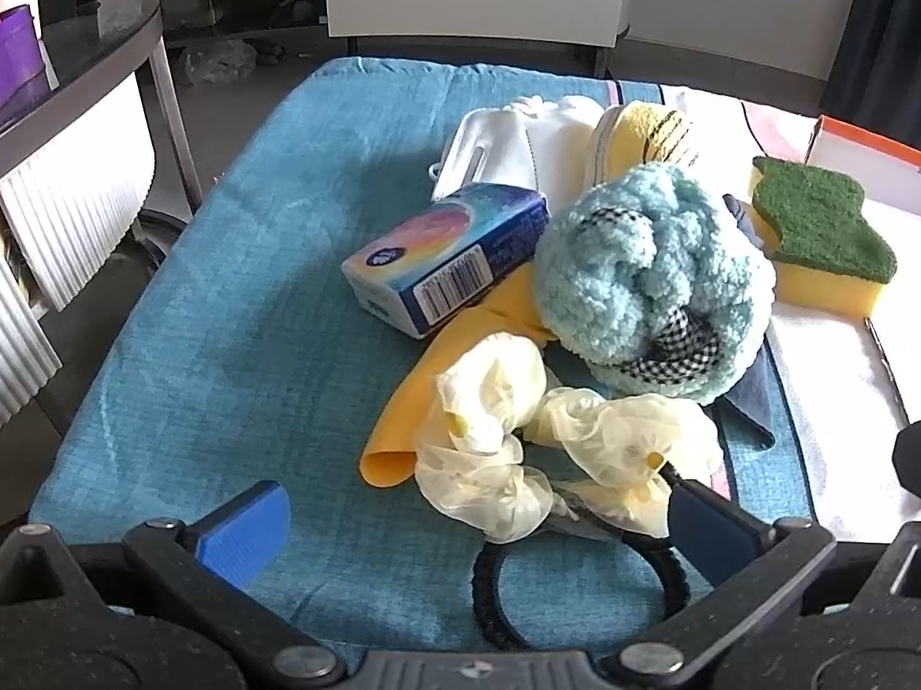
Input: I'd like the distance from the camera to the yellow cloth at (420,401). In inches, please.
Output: 7.2 in.
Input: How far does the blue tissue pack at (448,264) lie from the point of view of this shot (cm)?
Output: 21.5 cm.
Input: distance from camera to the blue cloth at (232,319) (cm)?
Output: 24.6 cm.
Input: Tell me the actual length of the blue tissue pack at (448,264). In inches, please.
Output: 3.2 in.
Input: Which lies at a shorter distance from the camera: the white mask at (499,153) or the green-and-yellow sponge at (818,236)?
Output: The green-and-yellow sponge.
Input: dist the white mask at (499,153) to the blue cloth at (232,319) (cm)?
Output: 16.0 cm.
